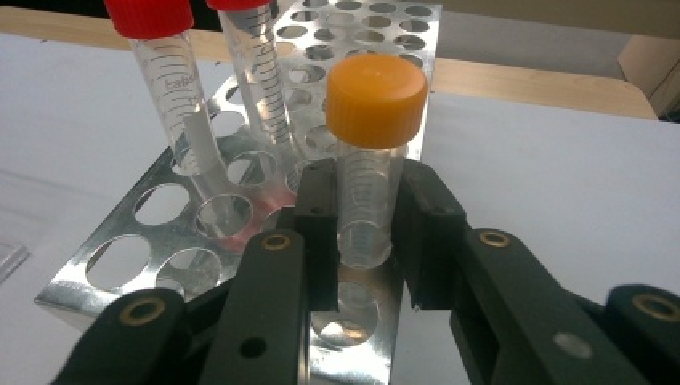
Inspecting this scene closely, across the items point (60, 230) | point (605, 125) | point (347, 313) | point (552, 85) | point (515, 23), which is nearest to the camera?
point (347, 313)

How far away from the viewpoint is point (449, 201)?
3.16 inches

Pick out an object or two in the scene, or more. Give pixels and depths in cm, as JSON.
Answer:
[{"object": "metal tube rack", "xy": [127, 257], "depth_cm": 19.2}]

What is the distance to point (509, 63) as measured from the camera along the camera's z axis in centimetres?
174.0

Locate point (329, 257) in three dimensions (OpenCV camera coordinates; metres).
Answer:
(-0.002, 0.014, 0.077)

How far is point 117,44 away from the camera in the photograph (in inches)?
15.89

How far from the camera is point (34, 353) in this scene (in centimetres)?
15.8

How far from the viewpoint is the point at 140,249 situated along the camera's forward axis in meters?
0.195

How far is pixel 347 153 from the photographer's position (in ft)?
0.233

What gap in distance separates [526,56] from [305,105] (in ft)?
6.593

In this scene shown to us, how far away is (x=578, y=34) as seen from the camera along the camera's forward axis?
1.952m

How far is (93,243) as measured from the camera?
0.111m

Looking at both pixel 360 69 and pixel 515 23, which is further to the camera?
pixel 515 23

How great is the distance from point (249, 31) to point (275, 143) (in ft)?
0.143

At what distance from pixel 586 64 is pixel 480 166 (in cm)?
198.9

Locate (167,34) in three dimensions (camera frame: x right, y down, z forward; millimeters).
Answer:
(-47, -43, 95)

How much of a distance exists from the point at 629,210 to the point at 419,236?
0.212 metres

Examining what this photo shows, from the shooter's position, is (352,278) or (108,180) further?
(108,180)
